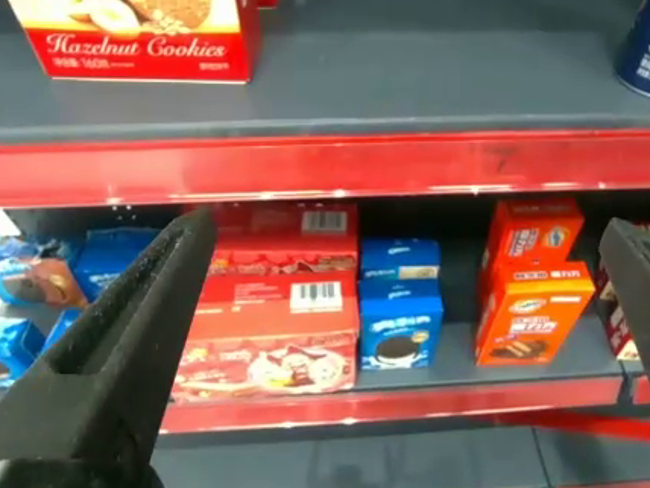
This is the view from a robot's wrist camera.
depth of the spot at pixel (x=508, y=444)
Report lengths in cm. Reply in plain English. -> The estimated depth of the spot at pixel (x=508, y=444) from the camera is 92.2 centimeters.
depth of the spot at pixel (x=340, y=237)
Report lengths in cm. Reply in plain English. -> Along the camera's viewing axis, the spot at pixel (x=340, y=237) is 61.6 centimeters out.
For this image, determine the depth of the spot at pixel (x=87, y=75). Report lengths in cm. Reply in plain English. -> From the viewpoint of this photo, the spot at pixel (x=87, y=75) is 36.7 centimeters away.
What's the z-distance of the spot at pixel (x=99, y=427) from the camera, in cm? Reply in plain English. -> In this image, the depth of the spot at pixel (x=99, y=427) is roughly 7.6 centimeters.
Please report the distance between the lens and the spot at pixel (x=275, y=278). Report lengths in cm. Reply in plain English. -> The z-distance from the camera to the spot at pixel (x=275, y=278) is 57.7 centimeters.
What depth does the camera see the spot at pixel (x=334, y=96) at, in cm? Reply in plain English. -> The spot at pixel (x=334, y=96) has a depth from the camera of 34.1 centimeters.
